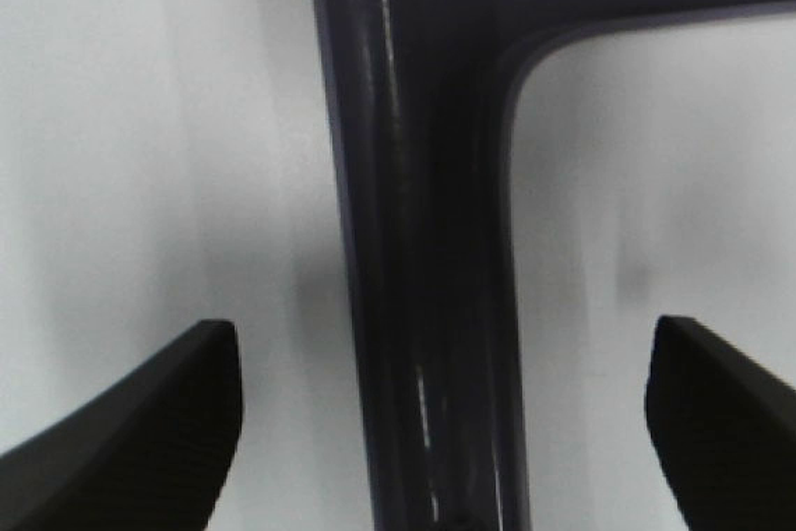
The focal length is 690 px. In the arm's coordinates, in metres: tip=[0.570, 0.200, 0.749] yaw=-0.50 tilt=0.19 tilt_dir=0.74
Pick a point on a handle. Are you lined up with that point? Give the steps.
Handle: pixel (419, 231)
Spot straight below the gripper: (436, 328)
Gap right in the image ≈ -0.004 m
Gap up in the image ≈ 0.020 m
Image right, in the arm's axes = (cos(yaw), sin(yaw)) = (cos(-0.50), sin(-0.50)) = (0.878, -0.479)
Image up, in the arm's axes = (-sin(yaw), cos(yaw)) = (0.479, 0.878)
Move = gap right × image right + gap up × image up = -0.004 × (0.878, -0.479) + 0.020 × (0.479, 0.878) = (0.006, 0.019) m
New position = tip + move = (0.570, 0.200) + (0.006, 0.019) = (0.576, 0.219) m
Distance to move = √(0.006² + 0.019²) = 0.01992 m
Lined up (within 0.02 m)? 0.01992 < 0.02, so yes
